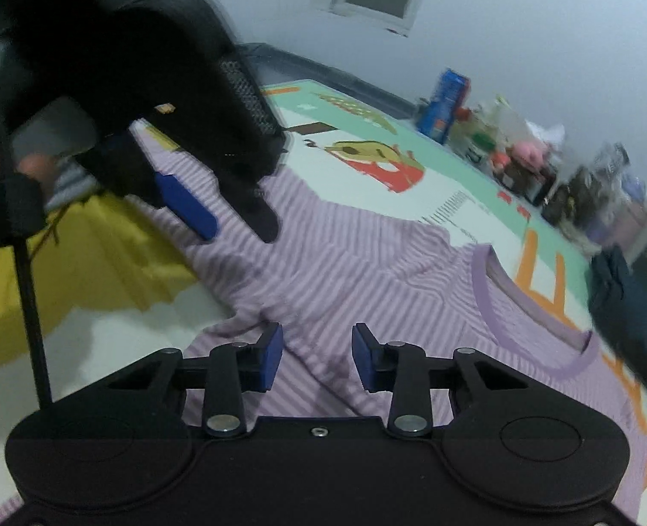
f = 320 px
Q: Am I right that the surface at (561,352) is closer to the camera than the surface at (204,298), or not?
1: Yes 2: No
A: 2
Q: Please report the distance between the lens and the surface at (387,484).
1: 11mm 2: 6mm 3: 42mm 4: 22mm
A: 3
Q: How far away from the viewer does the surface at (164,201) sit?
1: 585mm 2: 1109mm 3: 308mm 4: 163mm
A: 4
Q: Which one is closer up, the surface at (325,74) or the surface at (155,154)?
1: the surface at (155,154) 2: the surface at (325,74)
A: 1
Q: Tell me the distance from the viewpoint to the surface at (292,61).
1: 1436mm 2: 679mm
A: 1
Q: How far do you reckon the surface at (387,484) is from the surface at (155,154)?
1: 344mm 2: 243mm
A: 1
